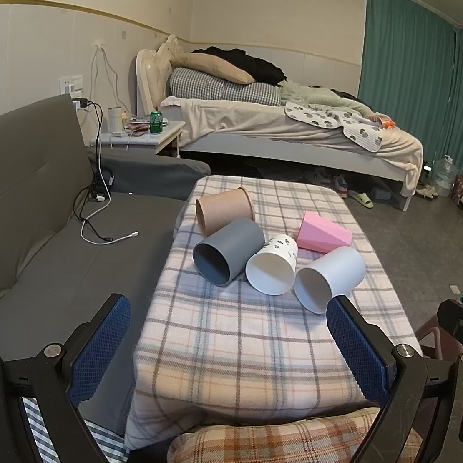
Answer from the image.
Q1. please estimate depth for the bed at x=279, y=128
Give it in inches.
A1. 62.3 in

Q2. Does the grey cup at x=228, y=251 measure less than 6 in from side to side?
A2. Yep

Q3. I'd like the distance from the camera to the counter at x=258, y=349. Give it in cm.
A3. 28.7 cm

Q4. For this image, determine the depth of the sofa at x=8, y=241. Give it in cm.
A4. 54.3 cm

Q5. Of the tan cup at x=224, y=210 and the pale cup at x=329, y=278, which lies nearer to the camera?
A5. The pale cup

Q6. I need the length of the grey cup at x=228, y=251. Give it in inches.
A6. 4.6 in

